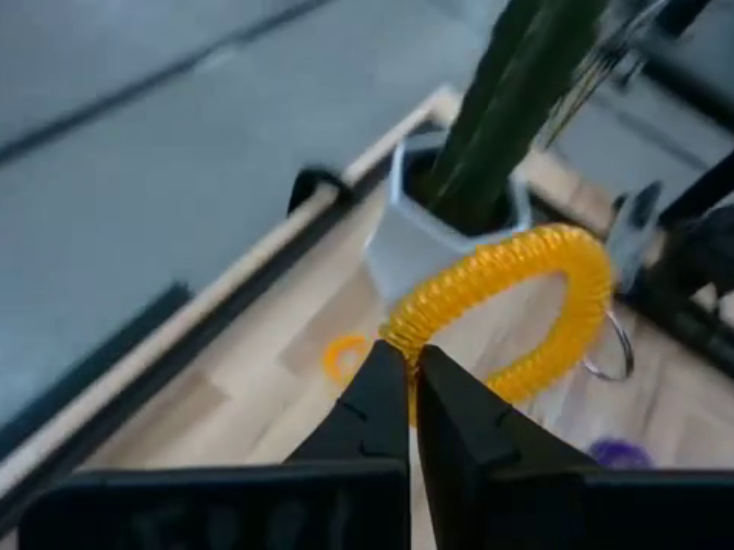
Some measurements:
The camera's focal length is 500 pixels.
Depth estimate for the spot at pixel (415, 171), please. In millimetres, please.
468 mm.
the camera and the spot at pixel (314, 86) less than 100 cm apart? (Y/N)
N.
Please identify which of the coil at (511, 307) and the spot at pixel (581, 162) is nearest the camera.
The coil at (511, 307).
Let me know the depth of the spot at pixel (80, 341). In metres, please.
1.259 m.
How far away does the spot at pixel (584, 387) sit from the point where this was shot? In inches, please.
21.3 in.
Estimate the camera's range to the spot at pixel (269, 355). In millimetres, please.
466 mm.
